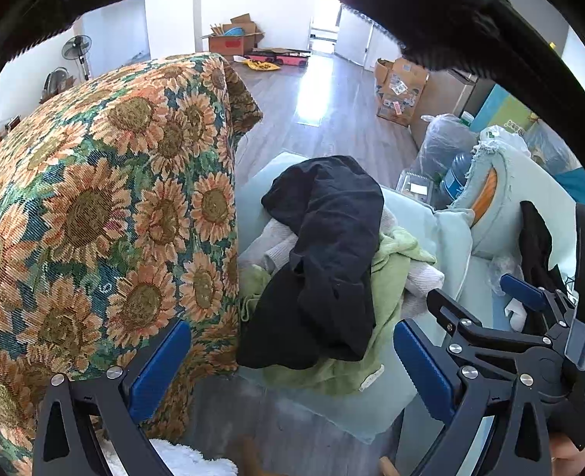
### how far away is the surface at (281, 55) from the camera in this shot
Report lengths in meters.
2.03 meters

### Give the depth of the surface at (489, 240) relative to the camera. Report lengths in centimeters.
40 centimeters

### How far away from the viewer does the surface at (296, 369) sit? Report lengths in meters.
0.33 meters

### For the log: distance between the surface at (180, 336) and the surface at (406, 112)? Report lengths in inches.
72 inches

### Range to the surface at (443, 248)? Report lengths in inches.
18 inches

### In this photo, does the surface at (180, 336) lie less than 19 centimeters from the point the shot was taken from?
yes

